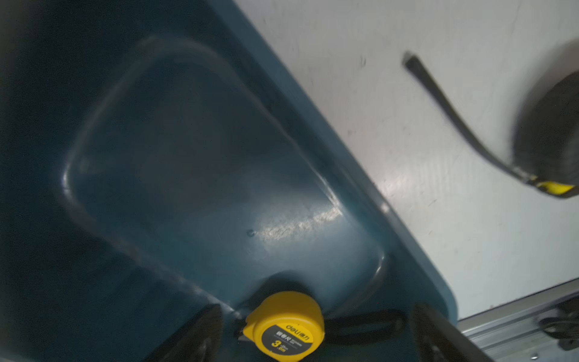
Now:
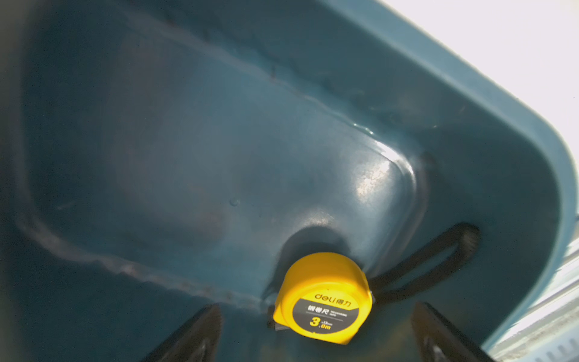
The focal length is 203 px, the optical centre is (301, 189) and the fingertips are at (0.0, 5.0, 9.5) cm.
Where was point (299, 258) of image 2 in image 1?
[279, 291]
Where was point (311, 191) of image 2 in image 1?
[306, 245]
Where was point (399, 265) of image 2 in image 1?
[347, 317]
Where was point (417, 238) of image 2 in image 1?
[365, 303]
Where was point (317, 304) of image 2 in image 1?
[285, 332]
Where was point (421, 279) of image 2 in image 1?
[359, 334]
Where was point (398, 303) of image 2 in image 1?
[340, 346]
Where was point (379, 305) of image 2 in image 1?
[326, 344]
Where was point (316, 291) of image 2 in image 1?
[289, 323]
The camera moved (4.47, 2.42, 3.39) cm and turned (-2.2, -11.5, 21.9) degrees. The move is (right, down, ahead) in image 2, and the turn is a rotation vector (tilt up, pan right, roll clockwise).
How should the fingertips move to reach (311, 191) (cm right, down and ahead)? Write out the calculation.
Same point in image 1: (306, 245)
Lens distortion: small
Corrected for the turn = (306, 245) rotated by (2.2, 11.5, -21.9) degrees = (366, 225)
Shift in x = 366 - 311 = 55 px
Pixels from centre = 366 - 301 = 65 px
Depth = (focal length × move right - pixels from centre × move ahead) / shift = (203 × 4.47 - 65 × 3.39) / 55 = (907.41 - 220.35) / 55 = 687.06 / 55 = 12.5 cm
Right of the camera = (x - centre x) × depth / focal length = (311 - 301) × 12.5 / 203 = 0.6 cm
Down from the camera = (y - centre y) × depth / focal length = (191 - 189) × 12.5 / 203 = 0.1 cm
From the fingertips = (right, down, depth) - fingertips = (0.6, 0.1, 12.5) - (0.0, 5.0, 9.5) = (0.6, -4.9, 3.0) cm
Is that point where the fingertips would close? no
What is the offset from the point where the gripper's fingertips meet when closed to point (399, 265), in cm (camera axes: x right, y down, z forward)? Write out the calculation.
Same point in image 1: (347, 317)
Lens distortion: small, but non-square pixels can throw off triangulation
Depth by eye ≈ 13.5 cm
Right of the camera ≈ 6.5 cm
Down from the camera ≈ 4.7 cm
From the fingertips = (right, down, depth) - fingertips = (6.5, 4.7, 13.5) - (0.0, 5.0, 9.5) = (6.5, -0.3, 4.0) cm
Is that point where the fingertips would close? no
